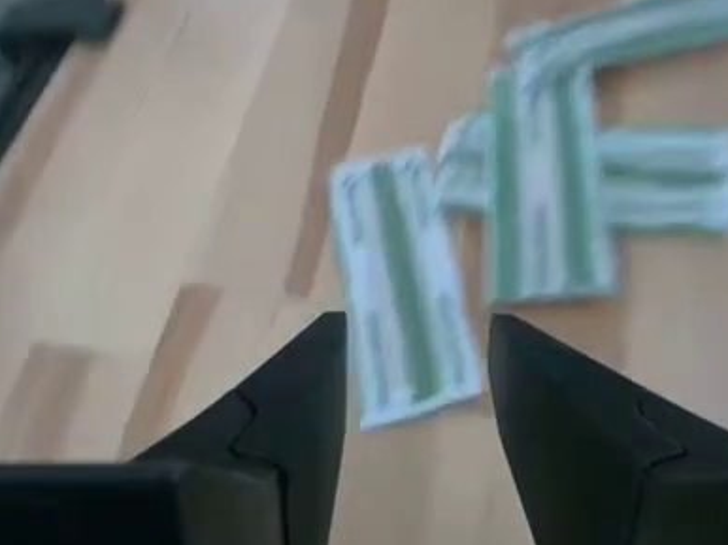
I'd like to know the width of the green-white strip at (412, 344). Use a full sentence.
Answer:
A grasp on the green-white strip at (412, 344) requires a jaw opening of about 3.4 cm.
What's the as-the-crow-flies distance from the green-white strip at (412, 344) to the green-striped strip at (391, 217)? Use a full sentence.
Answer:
The distance of the green-white strip at (412, 344) from the green-striped strip at (391, 217) is about 4.3 cm.
